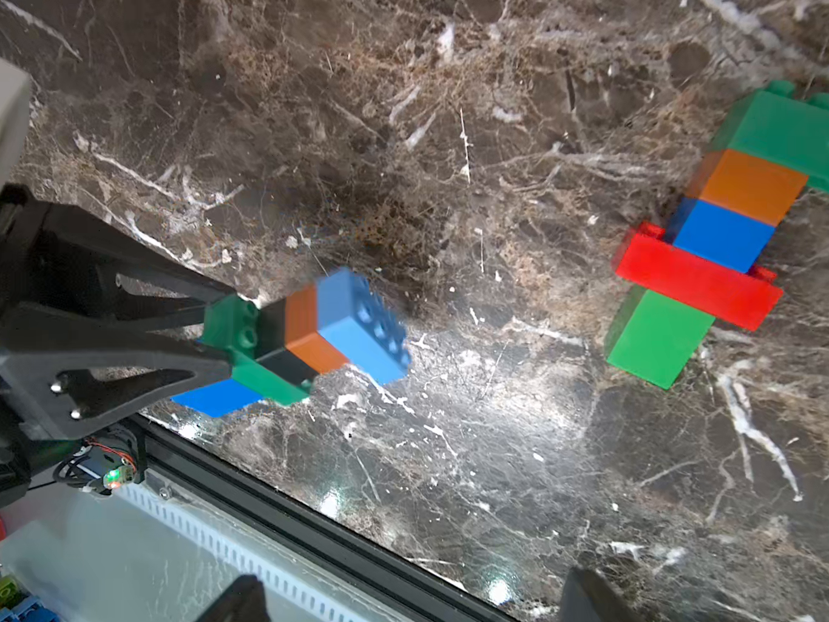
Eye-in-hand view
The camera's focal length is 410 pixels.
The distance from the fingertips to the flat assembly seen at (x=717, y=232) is one hundred eighty-two millimetres.
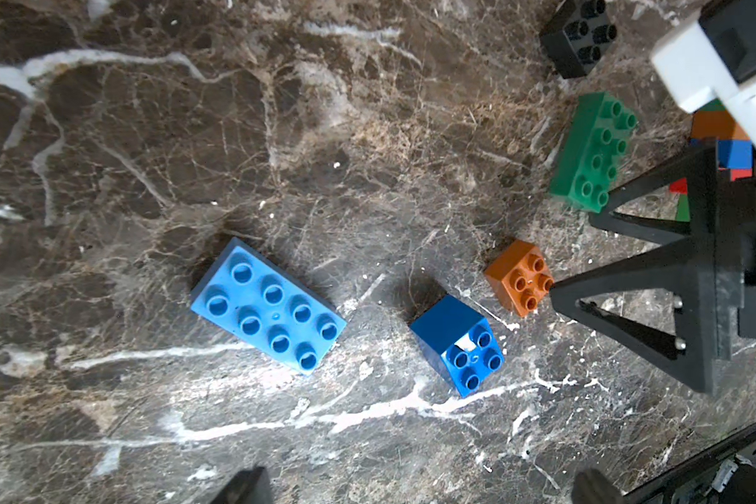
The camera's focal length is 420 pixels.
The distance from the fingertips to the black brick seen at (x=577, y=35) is two hundred thirty-three millimetres.
